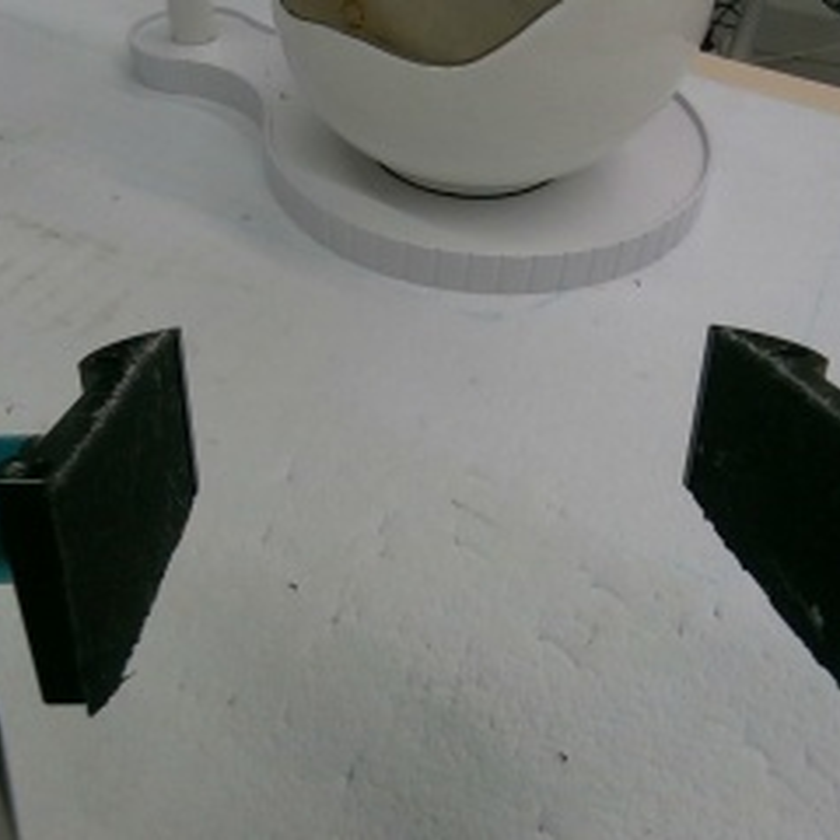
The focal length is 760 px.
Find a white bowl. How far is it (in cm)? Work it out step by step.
Pixel: (481, 127)
Edge pixels: (309, 98), (666, 98)
Apparent size = 666 - 309 = 357 px
Physical size ≈ 10.8 cm
Depth = focal length * physical size / apparent size = 760 * 10.8 / 357 = 23.0 cm
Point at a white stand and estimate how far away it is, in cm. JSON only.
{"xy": [558, 236], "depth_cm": 24.3}
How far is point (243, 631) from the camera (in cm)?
16.8
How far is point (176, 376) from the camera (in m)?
0.11
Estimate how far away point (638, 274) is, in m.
0.25
